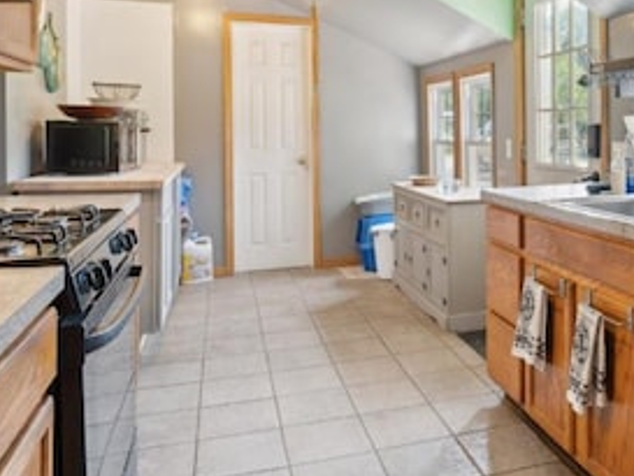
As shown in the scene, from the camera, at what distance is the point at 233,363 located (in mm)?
3463

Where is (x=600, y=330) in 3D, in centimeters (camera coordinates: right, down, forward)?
(84, 28, 182)

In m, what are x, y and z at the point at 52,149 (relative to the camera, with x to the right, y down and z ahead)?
(-1.34, -0.50, 3.72)

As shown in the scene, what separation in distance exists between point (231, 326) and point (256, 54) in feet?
7.55

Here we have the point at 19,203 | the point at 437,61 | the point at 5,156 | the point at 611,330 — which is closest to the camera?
the point at 611,330

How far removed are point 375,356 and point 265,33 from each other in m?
2.99

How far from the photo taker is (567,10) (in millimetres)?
3274

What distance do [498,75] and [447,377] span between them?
2.03m

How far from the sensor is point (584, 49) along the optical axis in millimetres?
3145

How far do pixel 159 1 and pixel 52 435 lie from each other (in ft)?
14.0

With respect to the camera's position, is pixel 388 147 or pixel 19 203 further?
pixel 388 147

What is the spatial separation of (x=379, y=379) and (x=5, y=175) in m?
1.94

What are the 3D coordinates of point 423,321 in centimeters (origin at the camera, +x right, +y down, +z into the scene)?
(66, 48, 385)

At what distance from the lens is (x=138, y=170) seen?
413 centimetres

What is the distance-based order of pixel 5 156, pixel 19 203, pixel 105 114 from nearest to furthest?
pixel 19 203, pixel 5 156, pixel 105 114

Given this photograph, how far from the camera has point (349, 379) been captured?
312cm

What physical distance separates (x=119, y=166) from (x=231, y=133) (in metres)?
1.55

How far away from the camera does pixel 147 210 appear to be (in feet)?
11.7

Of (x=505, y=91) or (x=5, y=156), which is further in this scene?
(x=505, y=91)

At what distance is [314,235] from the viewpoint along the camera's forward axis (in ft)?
18.0

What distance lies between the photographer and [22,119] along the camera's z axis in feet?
11.5

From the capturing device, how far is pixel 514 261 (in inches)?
94.5

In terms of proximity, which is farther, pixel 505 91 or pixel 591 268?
pixel 505 91
